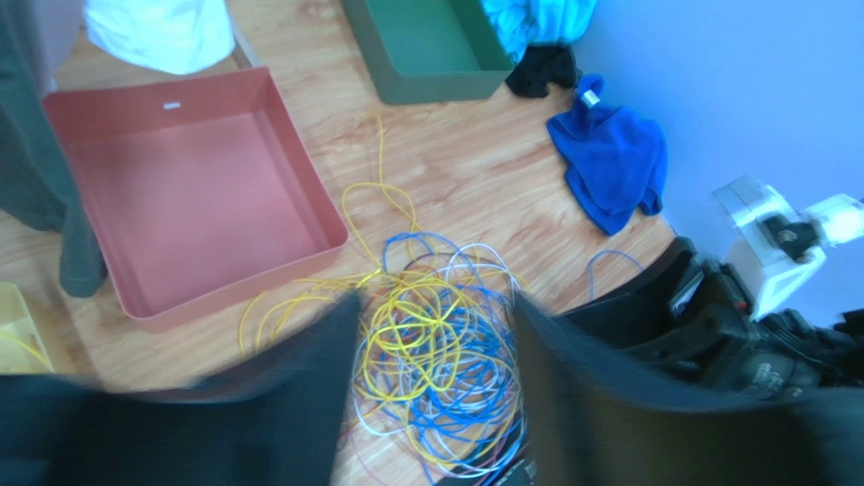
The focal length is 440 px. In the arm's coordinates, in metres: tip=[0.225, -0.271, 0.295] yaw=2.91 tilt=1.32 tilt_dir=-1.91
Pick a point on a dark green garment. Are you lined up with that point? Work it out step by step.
Dark green garment: at (34, 198)
Going straight down, the gripper lands at: (311, 390)
Error right in the image: about -0.222 m
Error up in the image: about 0.118 m
Image right, in the arm's axes = (cos(yaw), sin(yaw)) = (cos(2.91), sin(2.91)) = (-0.973, 0.230)
Image up, in the arm's axes = (-sin(yaw), cos(yaw)) = (-0.230, -0.973)
Move = error right * image right + error up * image up = -0.222 * (-0.973, 0.230) + 0.118 * (-0.230, -0.973) = (0.189, -0.166) m
Target = tip + move = (0.225, -0.271) + (0.189, -0.166) = (0.414, -0.437) m
Distance to move = sqrt(0.189^2 + (-0.166)^2) = 0.252 m
Lined up (within 0.02 m)? 0.252 >= 0.02, so no
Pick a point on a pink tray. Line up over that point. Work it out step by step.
Pink tray: at (217, 221)
Going straight down, the gripper lands at: (311, 390)
Error right in the image: about -0.107 m
Error up in the image: about 0.148 m
Image right, in the arm's axes = (cos(yaw), sin(yaw)) = (cos(2.91), sin(2.91)) = (-0.973, 0.230)
Image up, in the arm's axes = (-sin(yaw), cos(yaw)) = (-0.230, -0.973)
Move = error right * image right + error up * image up = -0.107 * (-0.973, 0.230) + 0.148 * (-0.230, -0.973) = (0.070, -0.169) m
Target = tip + move = (0.225, -0.271) + (0.070, -0.169) = (0.295, -0.440) m
Distance to move = sqrt(0.070^2 + (-0.169)^2) = 0.183 m
Lined up before the move (within 0.02 m)? 0.183 >= 0.02, so no
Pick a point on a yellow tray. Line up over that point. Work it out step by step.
Yellow tray: at (25, 358)
Going straight down, the gripper lands at: (311, 390)
Error right in the image: about -0.211 m
Error up in the image: about 0.012 m
Image right, in the arm's axes = (cos(yaw), sin(yaw)) = (cos(2.91), sin(2.91)) = (-0.973, 0.230)
Image up, in the arm's axes = (-sin(yaw), cos(yaw)) = (-0.230, -0.973)
Move = error right * image right + error up * image up = -0.211 * (-0.973, 0.230) + 0.012 * (-0.230, -0.973) = (0.203, -0.060) m
Target = tip + move = (0.225, -0.271) + (0.203, -0.060) = (0.428, -0.331) m
Distance to move = sqrt(0.203^2 + (-0.060)^2) = 0.212 m
Lined up before the move (within 0.02 m)? 0.212 >= 0.02, so no
